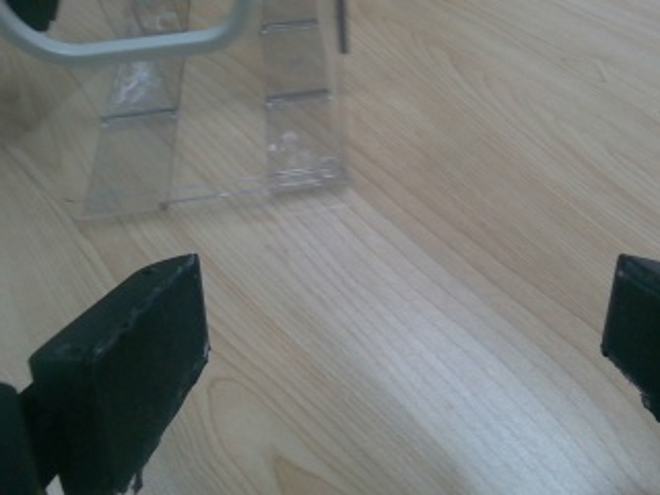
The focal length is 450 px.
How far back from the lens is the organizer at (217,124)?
Close to 27.8 cm.
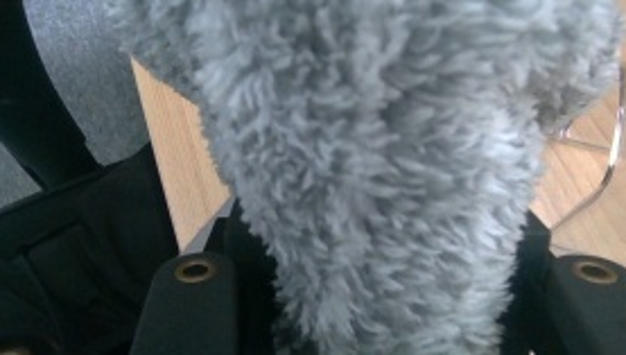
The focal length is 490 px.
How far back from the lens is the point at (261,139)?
Close to 6.5 cm.
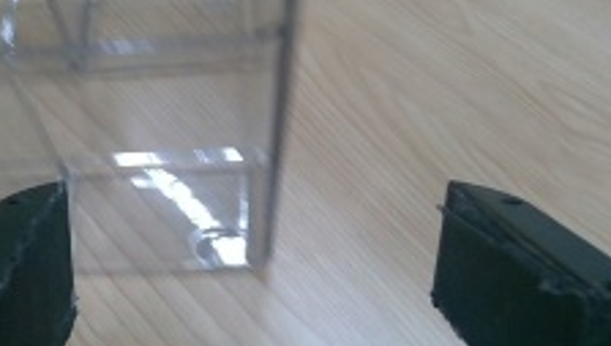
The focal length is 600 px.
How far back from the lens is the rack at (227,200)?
Close to 23.2 cm.
